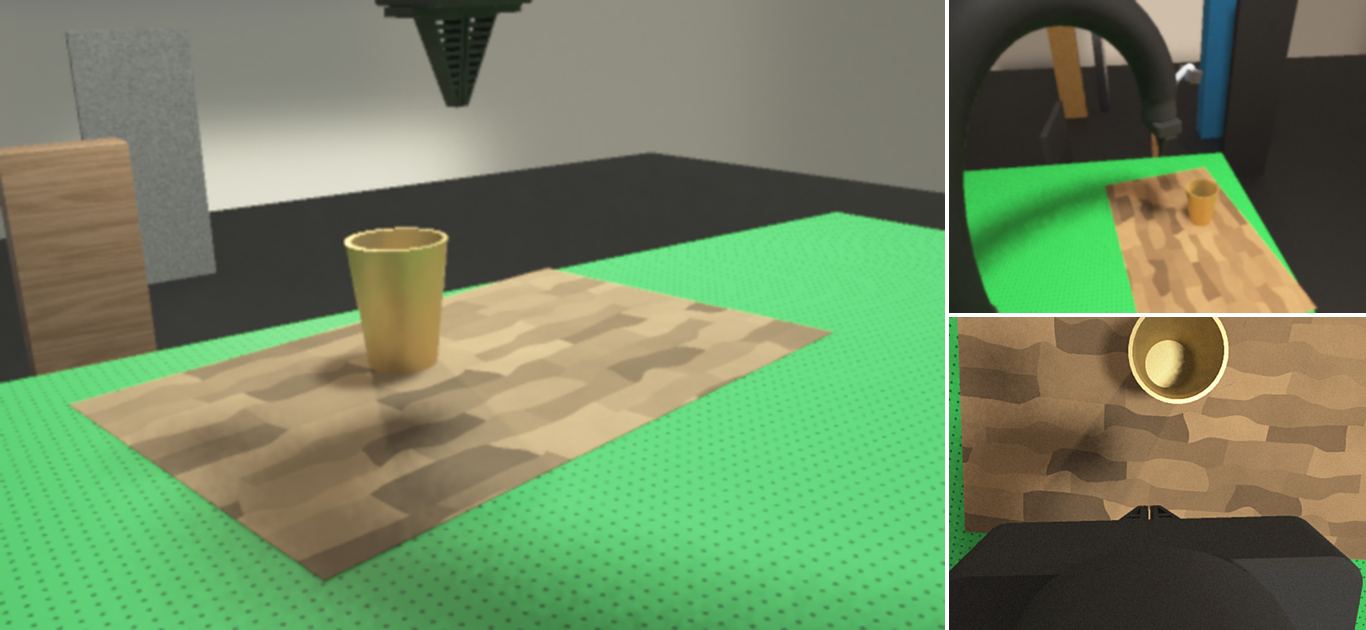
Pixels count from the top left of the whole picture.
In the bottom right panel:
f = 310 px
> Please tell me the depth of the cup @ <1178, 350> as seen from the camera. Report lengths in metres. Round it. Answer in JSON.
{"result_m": 0.33}
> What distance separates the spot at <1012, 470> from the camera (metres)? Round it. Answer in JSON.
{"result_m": 0.36}
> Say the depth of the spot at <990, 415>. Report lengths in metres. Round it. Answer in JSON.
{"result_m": 0.34}
